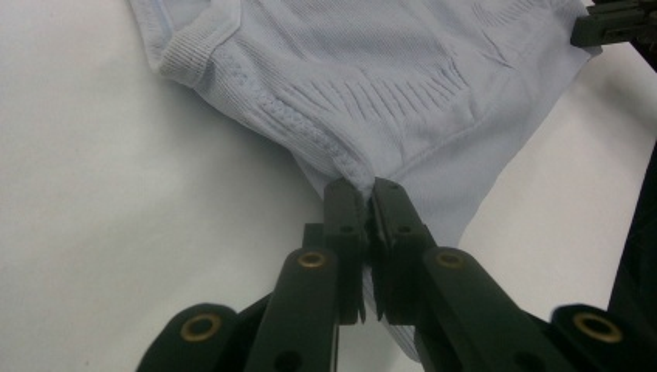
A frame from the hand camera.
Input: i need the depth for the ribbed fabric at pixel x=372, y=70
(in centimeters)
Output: Approx. 17.0 cm.
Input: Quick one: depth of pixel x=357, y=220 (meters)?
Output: Approx. 0.087 m.
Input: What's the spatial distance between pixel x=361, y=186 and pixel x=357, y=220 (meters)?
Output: Approx. 0.029 m.
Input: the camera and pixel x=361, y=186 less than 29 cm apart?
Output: Yes.
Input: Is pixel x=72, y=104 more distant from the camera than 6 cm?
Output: Yes.
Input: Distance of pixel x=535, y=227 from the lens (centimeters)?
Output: Approx. 21.6 cm.
